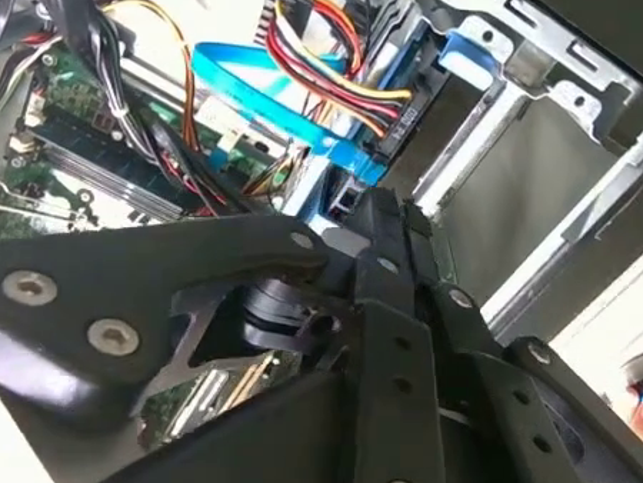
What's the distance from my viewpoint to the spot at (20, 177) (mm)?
364 millimetres
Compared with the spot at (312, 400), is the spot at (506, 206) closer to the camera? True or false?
false
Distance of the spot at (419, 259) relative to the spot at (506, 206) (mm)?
160 millimetres
